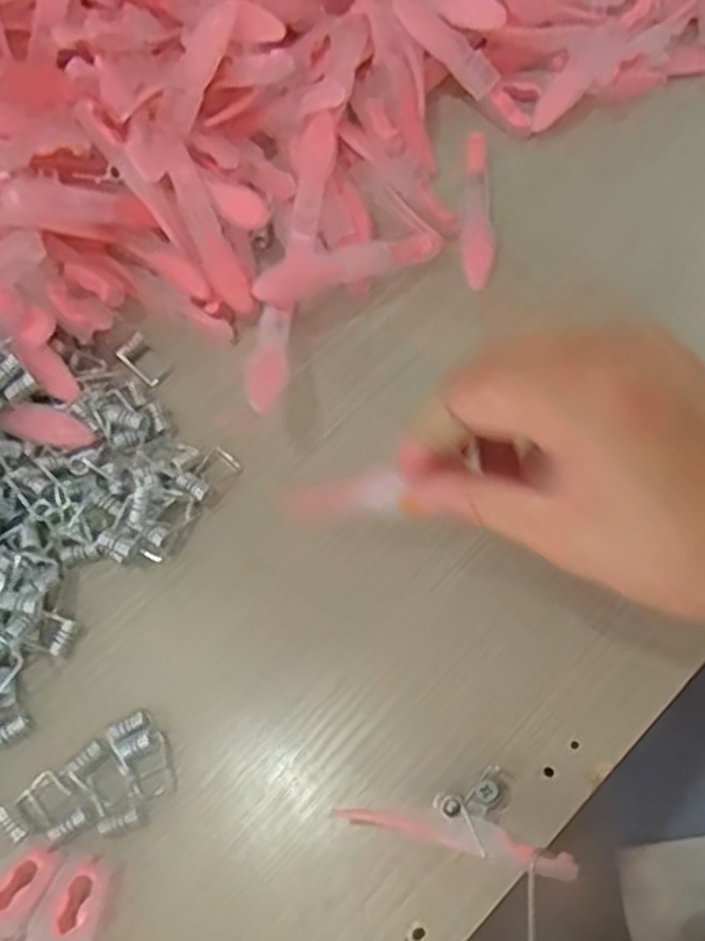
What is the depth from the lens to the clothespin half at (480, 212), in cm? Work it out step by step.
Opposite edges: (477, 132), (477, 291)
Actual size across the view ≈ 7.0 cm
Size in pixels = 291 − 132 = 159 px
Focal length ≈ 830 px
Distance = focal length × actual size / size in pixels = 830 × 7.0 / 159 = 36.5 cm
